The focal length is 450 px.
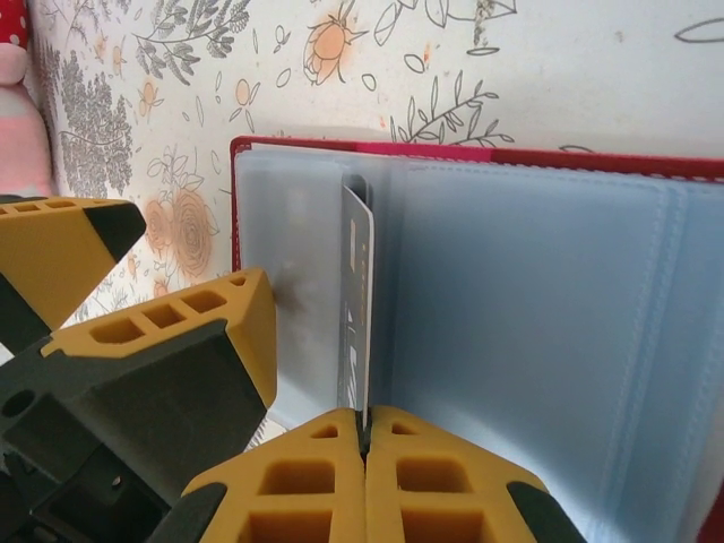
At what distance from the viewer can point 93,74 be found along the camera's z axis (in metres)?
0.279

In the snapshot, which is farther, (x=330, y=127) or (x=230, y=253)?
(x=230, y=253)

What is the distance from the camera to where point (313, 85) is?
138 millimetres

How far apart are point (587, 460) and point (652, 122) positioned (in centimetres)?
6.8

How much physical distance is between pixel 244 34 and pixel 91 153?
203mm

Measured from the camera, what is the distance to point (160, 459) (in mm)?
104

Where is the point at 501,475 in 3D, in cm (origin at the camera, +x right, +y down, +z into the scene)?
(2.0, 3.0, 6.5)

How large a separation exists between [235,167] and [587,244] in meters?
0.120

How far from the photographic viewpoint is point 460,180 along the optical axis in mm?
104

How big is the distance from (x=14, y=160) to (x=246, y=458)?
39.0 centimetres

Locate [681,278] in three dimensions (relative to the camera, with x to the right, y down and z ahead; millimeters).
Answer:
(55, 1, 77)

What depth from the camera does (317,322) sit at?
14.0cm

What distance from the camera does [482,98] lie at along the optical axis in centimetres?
10.0

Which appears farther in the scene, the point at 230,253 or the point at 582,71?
the point at 230,253

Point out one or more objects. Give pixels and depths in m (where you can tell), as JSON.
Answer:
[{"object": "card holder", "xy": [544, 339], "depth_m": 0.095}, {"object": "credit card", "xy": [358, 284]}]

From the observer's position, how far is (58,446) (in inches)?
3.56

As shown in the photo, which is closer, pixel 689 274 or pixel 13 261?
pixel 689 274

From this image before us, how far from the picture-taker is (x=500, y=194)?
97mm
